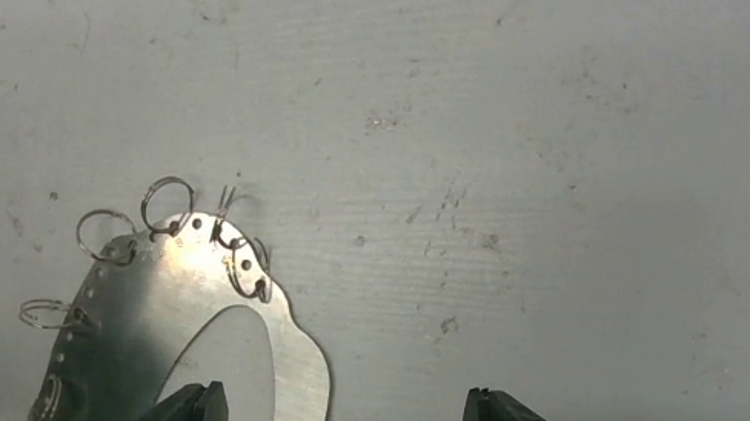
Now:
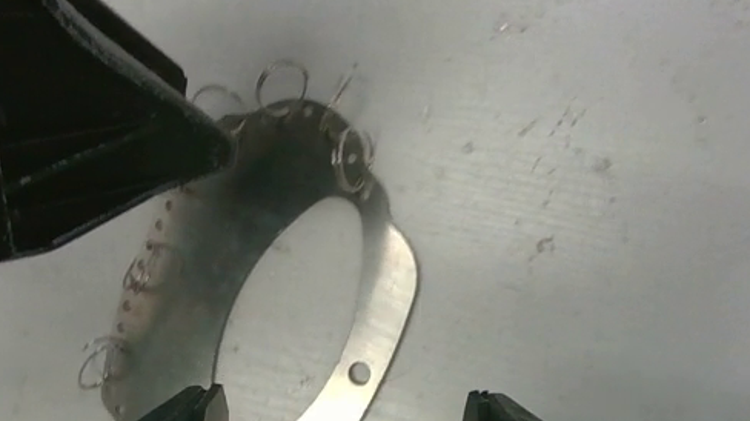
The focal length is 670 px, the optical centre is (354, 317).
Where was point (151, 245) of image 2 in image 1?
[53, 375]
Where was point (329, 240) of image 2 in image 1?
[236, 349]
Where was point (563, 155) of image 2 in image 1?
[451, 237]
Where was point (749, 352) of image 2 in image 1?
[657, 401]
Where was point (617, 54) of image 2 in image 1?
[485, 136]
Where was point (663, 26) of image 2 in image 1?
[522, 106]
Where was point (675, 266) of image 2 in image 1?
[574, 328]
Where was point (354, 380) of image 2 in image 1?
out of view
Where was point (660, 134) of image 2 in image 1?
[537, 205]
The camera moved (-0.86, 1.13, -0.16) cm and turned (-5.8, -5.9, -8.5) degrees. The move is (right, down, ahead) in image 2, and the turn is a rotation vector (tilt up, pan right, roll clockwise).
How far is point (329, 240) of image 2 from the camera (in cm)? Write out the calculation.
Same point in image 1: (236, 349)
Lens distortion: small
Corrected for the turn = (236, 349) rotated by (5.8, 5.9, 8.5) degrees = (307, 269)
Parallax in y = 269 - 240 = 29 px
Pixels from centre = 269 - 317 = -48 px
Depth = (focal length * move down - pixels from centre * move ahead) / parallax = (670 * 1.13 - (-48) * (-0.16)) / 29 = (757.1 - 7.68) / 29 = 749.42 / 29 = 25.8 cm
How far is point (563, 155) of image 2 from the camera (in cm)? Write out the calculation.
Same point in image 1: (451, 237)
Lens distortion: small
Corrected for the turn = (451, 237) rotated by (5.8, 5.9, 8.5) degrees = (541, 186)
Parallax in y = 186 - 155 = 31 px
Pixels from centre = 186 - 317 = -131 px
Depth = (focal length * move down - pixels from centre * move ahead) / parallax = (670 * 1.13 - (-131) * (-0.16)) / 31 = (757.1 - 20.96) / 31 = 736.14 / 31 = 23.7 cm
